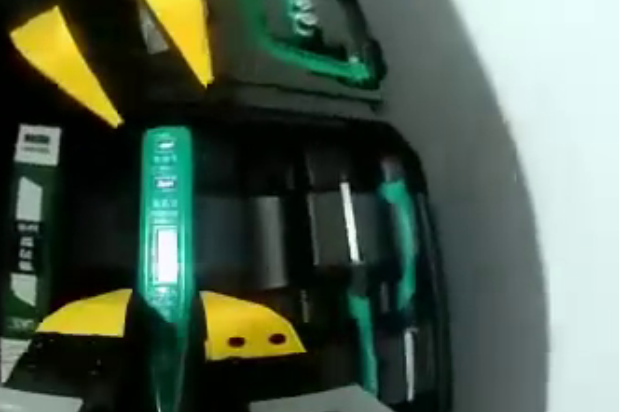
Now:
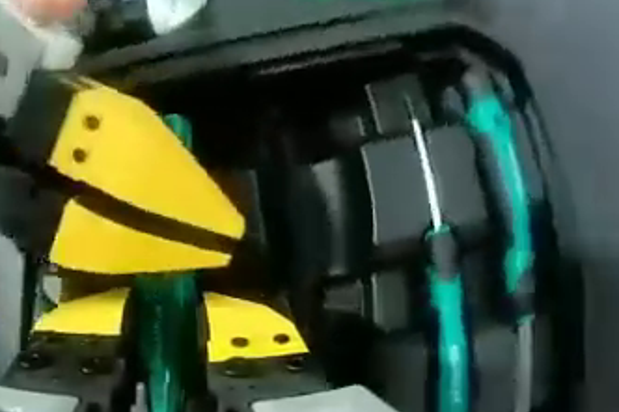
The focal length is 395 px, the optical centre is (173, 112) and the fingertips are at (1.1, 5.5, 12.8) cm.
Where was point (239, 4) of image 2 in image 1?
[226, 47]
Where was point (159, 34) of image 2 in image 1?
[152, 49]
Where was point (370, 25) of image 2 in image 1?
[323, 103]
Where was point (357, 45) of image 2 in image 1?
[313, 116]
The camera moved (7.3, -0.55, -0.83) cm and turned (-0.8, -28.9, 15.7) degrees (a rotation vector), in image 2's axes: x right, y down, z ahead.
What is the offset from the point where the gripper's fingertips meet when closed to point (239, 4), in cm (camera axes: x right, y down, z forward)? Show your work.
In image 1: (226, 47)
Lens distortion: small
Corrected for the turn = (226, 47) rotated by (0.8, 28.9, -15.7) degrees = (435, -20)
Parallax in x = 435 - 239 = 196 px
Pixels from centre = 435 - 173 = 262 px
Depth = (focal length * move right - pixels from centre * move ahead) / parallax = (395 * 7.3 - 262 * (-0.83)) / 196 = (2883.5 - (-217.46)) / 196 = 3100.96 / 196 = 15.8 cm
Right of the camera ~ 2.7 cm
Down from the camera ~ -4.5 cm
Offset = (right, down, depth) - fingertips = (2.7, -4.5, 15.8) - (1.1, 5.5, 12.8) = (1.6, -10.0, 3.0) cm
Between the fingers? no
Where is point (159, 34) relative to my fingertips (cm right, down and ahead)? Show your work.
In image 1: (152, 49)
Lens distortion: small
Corrected for the turn = (152, 49) rotated by (0.8, 28.9, -15.7) degrees = (342, 16)
Parallax in x = 342 - 159 = 183 px
Pixels from centre = 342 - 173 = 169 px
Depth = (focal length * move right - pixels from centre * move ahead) / parallax = (395 * 7.3 - 169 * (-0.83)) / 183 = (2883.5 - (-140.27)) / 183 = 3023.77 / 183 = 16.5 cm
Right of the camera = (x - centre x) * depth / focal length = (159 - 173) * 16.5 / 395 = -0.6 cm
Down from the camera = (y - centre y) * depth / focal length = (34 - 112) * 16.5 / 395 = -3.3 cm
Offset = (right, down, depth) - fingertips = (-0.6, -3.3, 16.5) - (1.1, 5.5, 12.8) = (-1.7, -8.8, 3.7) cm
Between the fingers? no
